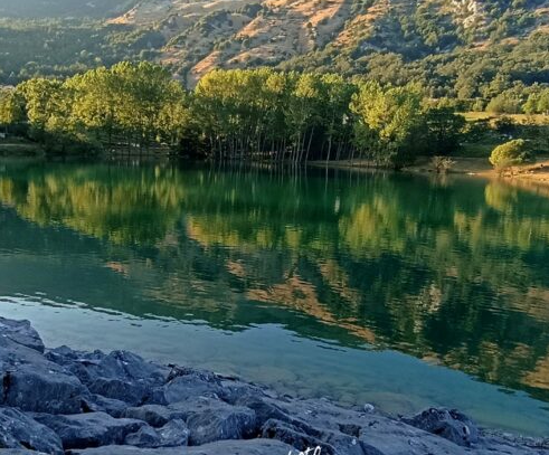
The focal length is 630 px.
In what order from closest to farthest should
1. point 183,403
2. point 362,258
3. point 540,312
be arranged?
point 183,403 < point 540,312 < point 362,258

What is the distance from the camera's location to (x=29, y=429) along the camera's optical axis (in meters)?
7.02

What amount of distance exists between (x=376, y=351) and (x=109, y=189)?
52.2 m

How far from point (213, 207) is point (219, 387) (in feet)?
150

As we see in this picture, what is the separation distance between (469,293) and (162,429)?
2522 centimetres

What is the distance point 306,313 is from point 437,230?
27.3 metres

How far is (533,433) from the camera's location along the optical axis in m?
17.0

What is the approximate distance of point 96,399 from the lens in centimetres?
1032

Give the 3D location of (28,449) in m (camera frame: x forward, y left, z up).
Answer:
(6.37, 2.62, -2.37)

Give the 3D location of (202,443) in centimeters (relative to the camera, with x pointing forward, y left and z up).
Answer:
(857, 101, -304)

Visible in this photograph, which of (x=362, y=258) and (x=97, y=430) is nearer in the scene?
(x=97, y=430)

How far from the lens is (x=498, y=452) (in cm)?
1396

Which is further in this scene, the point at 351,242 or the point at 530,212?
the point at 530,212

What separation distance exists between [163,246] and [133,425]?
30.5m

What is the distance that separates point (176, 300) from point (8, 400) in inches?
713

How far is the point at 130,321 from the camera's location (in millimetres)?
23308

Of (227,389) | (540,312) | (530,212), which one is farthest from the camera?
(530,212)

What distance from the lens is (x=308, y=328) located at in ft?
79.6

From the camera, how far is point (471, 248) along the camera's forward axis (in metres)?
43.3

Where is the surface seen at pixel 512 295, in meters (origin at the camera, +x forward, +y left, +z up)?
(31.29, -11.51, -3.41)

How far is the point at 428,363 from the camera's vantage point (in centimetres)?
2145

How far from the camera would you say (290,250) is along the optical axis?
39897 mm

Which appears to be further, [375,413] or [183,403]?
[375,413]
